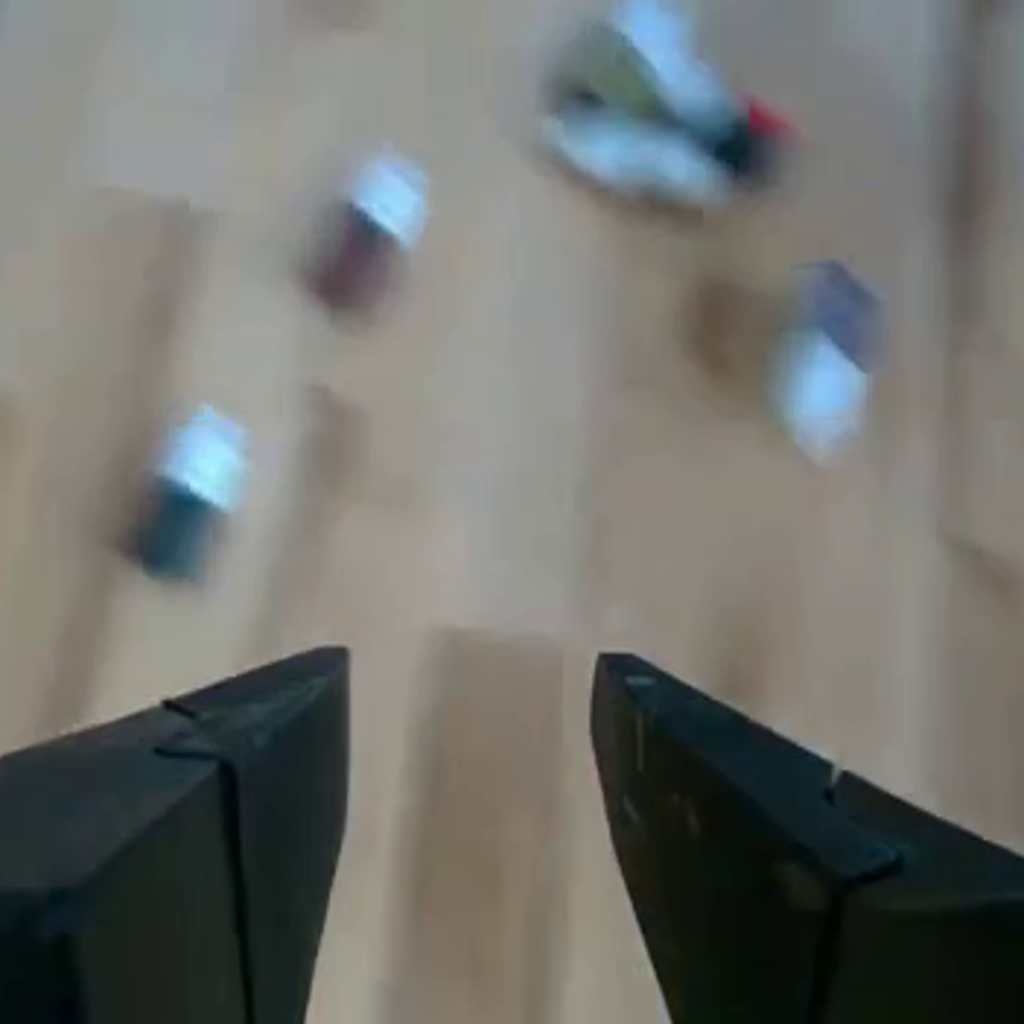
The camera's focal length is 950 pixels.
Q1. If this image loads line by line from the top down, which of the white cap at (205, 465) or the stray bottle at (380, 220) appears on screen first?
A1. the stray bottle

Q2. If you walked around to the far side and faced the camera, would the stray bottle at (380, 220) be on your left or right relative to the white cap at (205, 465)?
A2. left

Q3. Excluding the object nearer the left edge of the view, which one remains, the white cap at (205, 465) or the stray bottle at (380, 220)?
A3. the stray bottle

